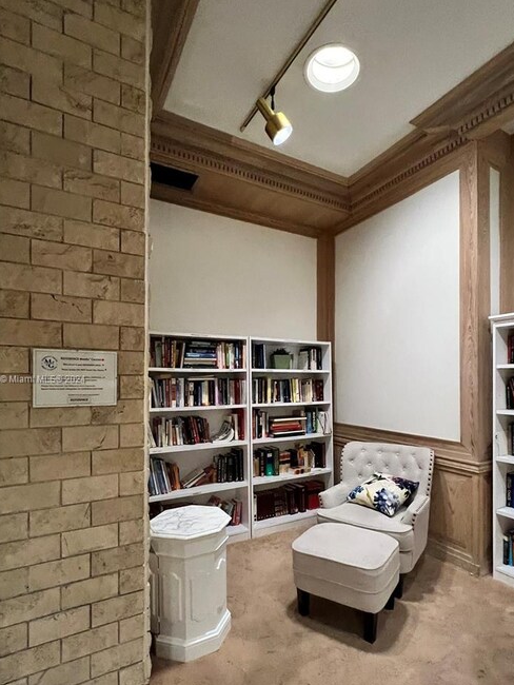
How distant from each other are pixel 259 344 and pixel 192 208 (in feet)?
4.32

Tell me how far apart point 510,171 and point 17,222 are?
313 centimetres

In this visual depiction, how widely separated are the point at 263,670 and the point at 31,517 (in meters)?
1.25

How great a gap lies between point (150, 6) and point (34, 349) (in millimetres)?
1507

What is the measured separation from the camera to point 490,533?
2373 millimetres

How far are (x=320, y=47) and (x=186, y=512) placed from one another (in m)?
2.65

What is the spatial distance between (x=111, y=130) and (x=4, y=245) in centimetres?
62

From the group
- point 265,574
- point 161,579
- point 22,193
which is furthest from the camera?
point 265,574

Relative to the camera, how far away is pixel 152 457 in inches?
119

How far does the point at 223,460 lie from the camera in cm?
319

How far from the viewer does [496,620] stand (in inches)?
73.7

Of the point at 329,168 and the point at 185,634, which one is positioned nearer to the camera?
the point at 185,634

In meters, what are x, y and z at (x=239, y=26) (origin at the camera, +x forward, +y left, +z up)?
(2.12, 0.07, 1.60)

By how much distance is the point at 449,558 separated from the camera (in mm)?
2503

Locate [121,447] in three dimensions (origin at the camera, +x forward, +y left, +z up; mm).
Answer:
(1502, 529, -424)

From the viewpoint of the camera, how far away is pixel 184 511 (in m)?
2.04

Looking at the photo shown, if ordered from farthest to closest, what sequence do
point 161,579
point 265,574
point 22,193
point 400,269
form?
point 400,269
point 265,574
point 161,579
point 22,193

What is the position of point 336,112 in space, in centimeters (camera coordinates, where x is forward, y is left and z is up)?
(272, -56, 155)

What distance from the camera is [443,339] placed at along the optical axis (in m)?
2.75

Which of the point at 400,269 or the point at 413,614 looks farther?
the point at 400,269

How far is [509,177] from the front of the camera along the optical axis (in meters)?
2.76

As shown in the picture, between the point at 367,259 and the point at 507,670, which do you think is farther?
the point at 367,259

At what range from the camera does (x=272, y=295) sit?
375 cm
